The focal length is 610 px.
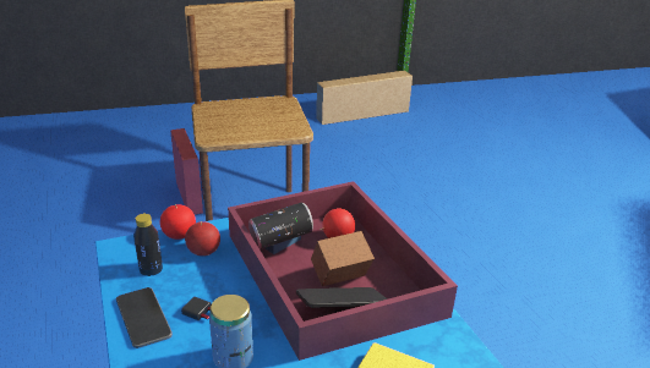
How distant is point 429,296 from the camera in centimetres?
108.4

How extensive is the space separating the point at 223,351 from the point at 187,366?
8.3cm

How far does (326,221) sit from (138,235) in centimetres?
39.1

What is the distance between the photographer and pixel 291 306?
1.034 metres

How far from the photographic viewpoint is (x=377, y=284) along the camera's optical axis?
3.966 feet

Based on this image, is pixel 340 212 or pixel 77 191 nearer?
pixel 340 212

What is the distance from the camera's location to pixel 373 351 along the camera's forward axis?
101.9cm

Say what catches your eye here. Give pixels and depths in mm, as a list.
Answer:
- bottle (147, 246): 1168 mm
- phone (143, 317): 1087 mm
- can (280, 225): 1229 mm

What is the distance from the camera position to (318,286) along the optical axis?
1194 millimetres

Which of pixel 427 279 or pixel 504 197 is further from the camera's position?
pixel 504 197

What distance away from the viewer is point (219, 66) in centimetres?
244.7

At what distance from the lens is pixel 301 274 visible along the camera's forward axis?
1.225m

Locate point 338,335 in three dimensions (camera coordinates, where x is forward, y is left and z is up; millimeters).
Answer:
(1036, -23, -258)

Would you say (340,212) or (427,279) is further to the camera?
(340,212)

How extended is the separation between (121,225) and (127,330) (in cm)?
155.3

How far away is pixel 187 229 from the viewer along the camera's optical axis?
1291 mm

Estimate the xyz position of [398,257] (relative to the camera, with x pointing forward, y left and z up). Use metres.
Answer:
(1.257, -0.147, -0.149)

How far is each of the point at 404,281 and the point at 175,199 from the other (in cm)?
171.3
